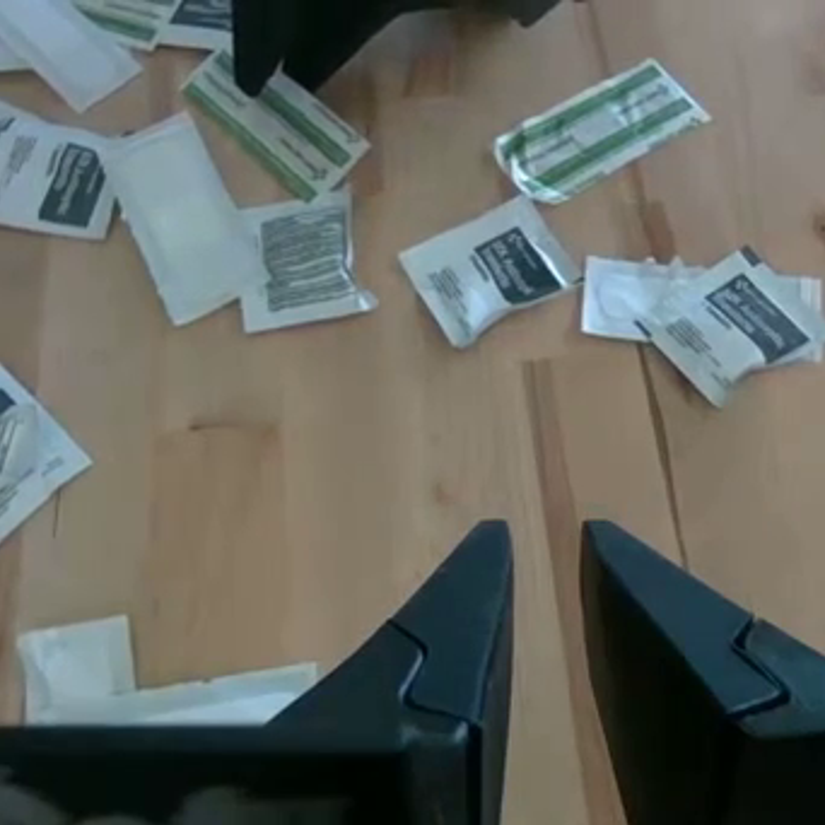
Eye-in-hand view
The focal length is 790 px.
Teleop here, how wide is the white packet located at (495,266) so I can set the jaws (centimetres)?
~5.5 centimetres

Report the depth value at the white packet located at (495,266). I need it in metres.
~0.302 metres

